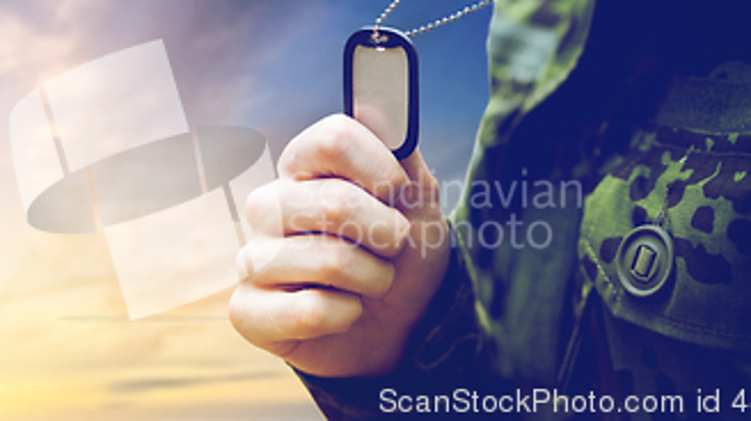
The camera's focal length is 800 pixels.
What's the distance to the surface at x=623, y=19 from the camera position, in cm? 29.6 cm
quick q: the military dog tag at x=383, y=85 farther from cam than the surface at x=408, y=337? no
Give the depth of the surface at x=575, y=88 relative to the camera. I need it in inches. 12.0 in
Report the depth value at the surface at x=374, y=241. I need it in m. 0.274 m
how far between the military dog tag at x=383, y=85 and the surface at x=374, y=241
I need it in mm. 53 mm
